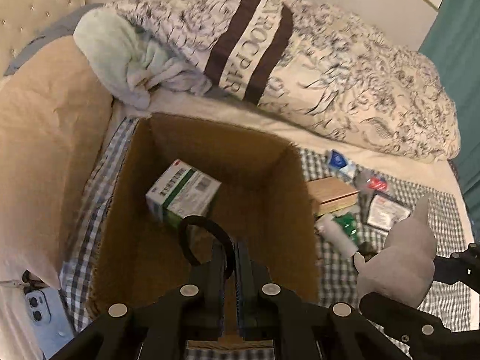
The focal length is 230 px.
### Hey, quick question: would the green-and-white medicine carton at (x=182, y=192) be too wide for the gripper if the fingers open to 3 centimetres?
yes

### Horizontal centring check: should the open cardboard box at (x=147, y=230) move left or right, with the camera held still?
right

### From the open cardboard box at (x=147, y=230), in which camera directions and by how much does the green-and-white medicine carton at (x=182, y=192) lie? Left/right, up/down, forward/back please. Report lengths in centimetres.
right by 6.6, then up by 5.9, then back by 3.8

